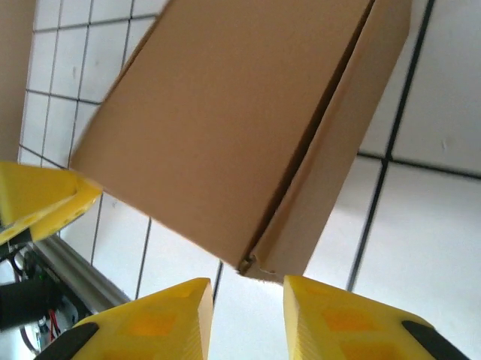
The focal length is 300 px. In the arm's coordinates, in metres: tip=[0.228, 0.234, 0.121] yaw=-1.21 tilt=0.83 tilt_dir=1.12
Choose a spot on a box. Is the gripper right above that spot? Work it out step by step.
Box: pixel (228, 129)
Spot straight below the gripper: (354, 251)
Error right in the image ~ -0.023 m
Error up in the image ~ 0.061 m
Image right, in the arm's axes = (cos(yaw), sin(yaw)) = (cos(-1.21), sin(-1.21)) = (0.353, -0.936)
Image up, in the arm's axes = (-sin(yaw), cos(yaw)) = (0.936, 0.353)
Move = error right * image right + error up * image up = -0.023 * (0.353, -0.936) + 0.061 * (0.936, 0.353) = (0.049, 0.043) m
New position = tip + move = (0.228, 0.234) + (0.049, 0.043) = (0.277, 0.277) m
Distance to move = sqrt(0.049**2 + 0.043**2) = 0.065 m
Lined up (within 0.02 m)? 0.065 >= 0.02, so no
